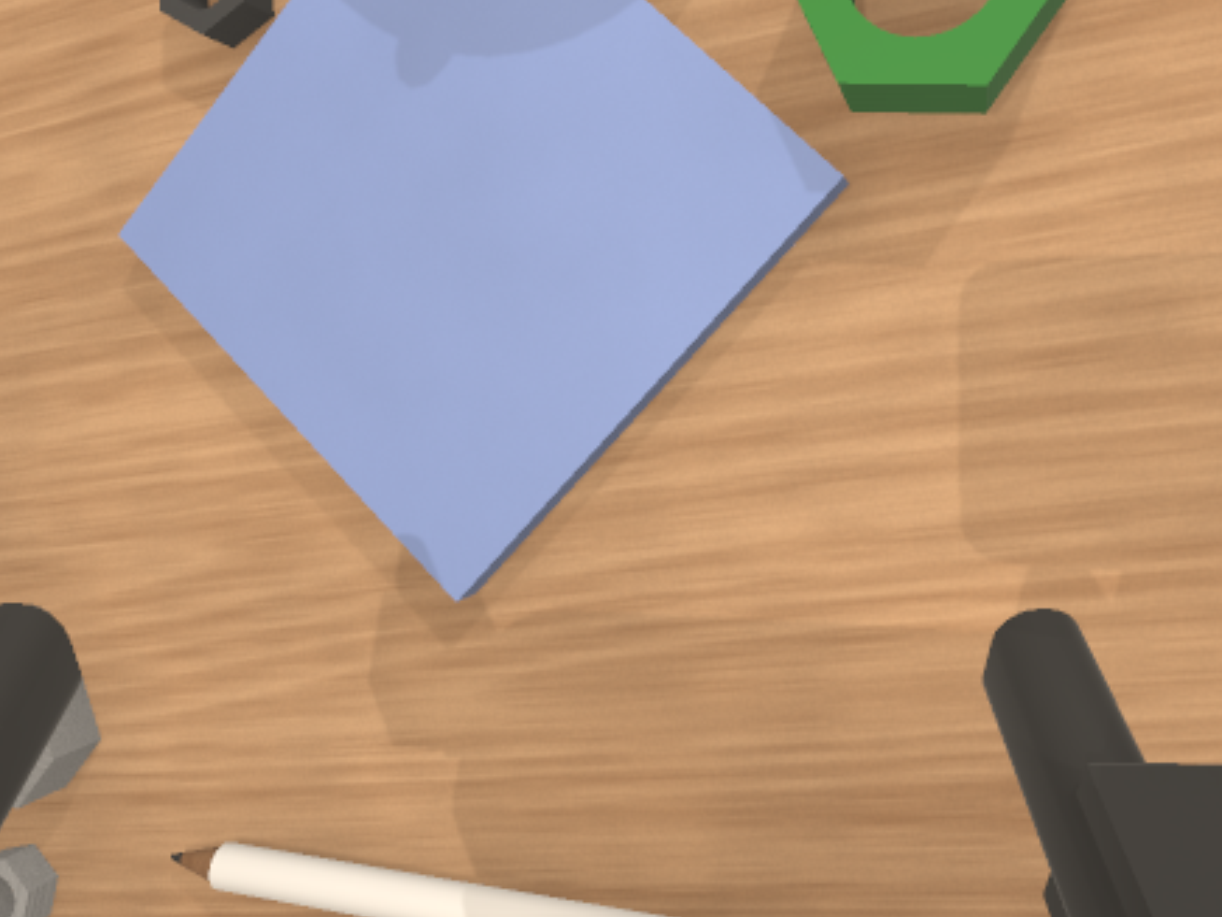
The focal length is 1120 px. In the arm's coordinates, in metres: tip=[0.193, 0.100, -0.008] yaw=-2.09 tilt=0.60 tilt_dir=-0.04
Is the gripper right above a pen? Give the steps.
Pen: at (393, 893)
Going straight down, the gripper lands at: (690, 546)
Error right in the image ≈ -0.055 m
Error up in the image ≈ -0.068 m
Image right, in the arm's axes = (cos(yaw), sin(yaw)) = (cos(-2.09), sin(-2.09)) = (-0.496, -0.868)
Image up, in the arm's axes = (-sin(yaw), cos(yaw)) = (0.868, -0.496)
Move = error right * image right + error up * image up = -0.055 * (-0.496, -0.868) + (-0.068) * (0.868, -0.496) = (-0.032, 0.081) m
Goal = tip + move = (0.193, 0.100) + (-0.032, 0.081) = (0.161, 0.181) m
Length of the move = sqrt((-0.032)^2 + 0.081^2) = 0.087 m
Lined up (within 0.02 m)? 0.087 >= 0.02, so no
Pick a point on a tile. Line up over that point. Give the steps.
Tile: at (472, 206)
Going straight down, the gripper lands at: (690, 546)
Error right in the image ≈ -0.040 m
Error up in the image ≈ 0.061 m
Image right, in the arm's axes = (cos(yaw), sin(yaw)) = (cos(-2.09), sin(-2.09)) = (-0.496, -0.868)
Image up, in the arm's axes = (-sin(yaw), cos(yaw)) = (0.868, -0.496)
Move = error right * image right + error up * image up = -0.040 * (-0.496, -0.868) + 0.061 * (0.868, -0.496) = (0.073, 0.004) m
Goal = tip + move = (0.193, 0.100) + (0.073, 0.004) = (0.266, 0.104) m
Length of the move = sqrt(0.073^2 + 0.004^2) = 0.073 m
Lined up before the move (within 0.02 m)? 0.073 >= 0.02, so no
